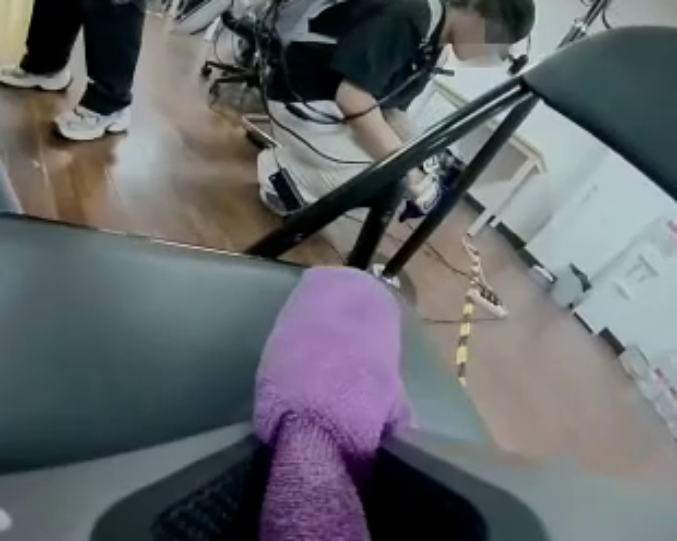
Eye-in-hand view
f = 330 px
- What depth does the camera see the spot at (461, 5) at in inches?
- Approximately 27.3in.
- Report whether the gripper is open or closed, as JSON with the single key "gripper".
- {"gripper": "closed"}
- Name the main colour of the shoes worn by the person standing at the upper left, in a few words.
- White
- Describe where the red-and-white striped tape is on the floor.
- The striped tape is yellow and black, not red and white, and it is on the floor right of centre.
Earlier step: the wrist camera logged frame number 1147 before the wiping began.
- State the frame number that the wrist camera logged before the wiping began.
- The wrist camera logged frame number 1147.
